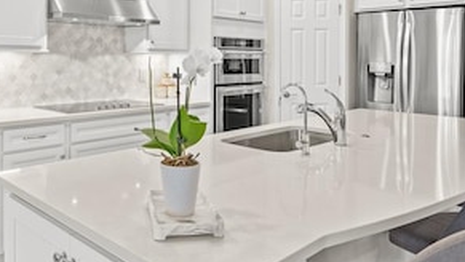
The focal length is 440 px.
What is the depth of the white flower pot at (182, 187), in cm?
105.0
